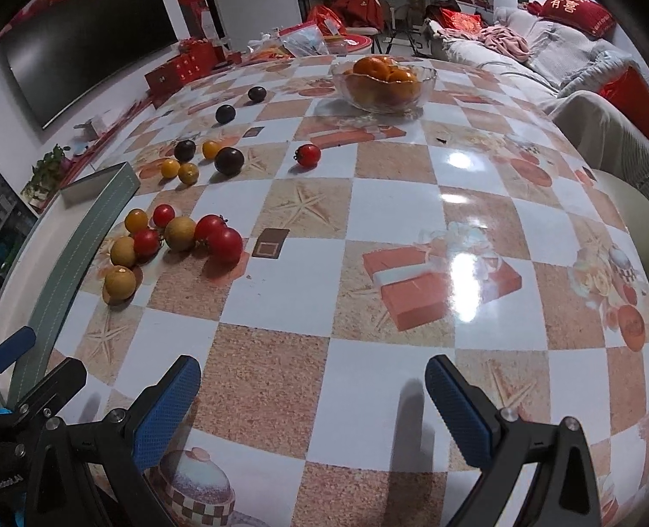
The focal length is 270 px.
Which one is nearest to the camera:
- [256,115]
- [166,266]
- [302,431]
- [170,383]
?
[170,383]

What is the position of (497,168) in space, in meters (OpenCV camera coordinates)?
(0.160, -0.090, 0.198)

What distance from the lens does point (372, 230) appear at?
168mm

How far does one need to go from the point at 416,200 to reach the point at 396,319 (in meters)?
0.092

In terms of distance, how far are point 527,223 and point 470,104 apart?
237 mm

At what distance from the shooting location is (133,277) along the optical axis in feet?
0.516

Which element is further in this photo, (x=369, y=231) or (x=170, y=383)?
(x=369, y=231)

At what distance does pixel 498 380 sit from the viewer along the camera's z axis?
10.7 centimetres

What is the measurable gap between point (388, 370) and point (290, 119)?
0.282 m

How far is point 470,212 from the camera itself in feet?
0.557

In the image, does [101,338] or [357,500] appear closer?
[357,500]

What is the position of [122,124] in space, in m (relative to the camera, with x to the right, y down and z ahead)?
(-1.530, -1.127, 1.418)

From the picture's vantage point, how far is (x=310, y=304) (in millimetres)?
144

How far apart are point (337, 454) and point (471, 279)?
0.390ft

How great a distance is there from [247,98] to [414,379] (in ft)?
1.423

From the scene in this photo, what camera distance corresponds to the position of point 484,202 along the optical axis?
0.573 ft

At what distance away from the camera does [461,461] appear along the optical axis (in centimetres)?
8.6

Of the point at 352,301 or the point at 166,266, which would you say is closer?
the point at 352,301

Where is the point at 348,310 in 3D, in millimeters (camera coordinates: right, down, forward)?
(13, 25, 140)

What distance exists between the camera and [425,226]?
0.544 feet

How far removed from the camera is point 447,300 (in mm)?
136

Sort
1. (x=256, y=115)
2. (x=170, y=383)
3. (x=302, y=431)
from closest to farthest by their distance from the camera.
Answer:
(x=170, y=383), (x=302, y=431), (x=256, y=115)

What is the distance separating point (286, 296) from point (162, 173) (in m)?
0.211
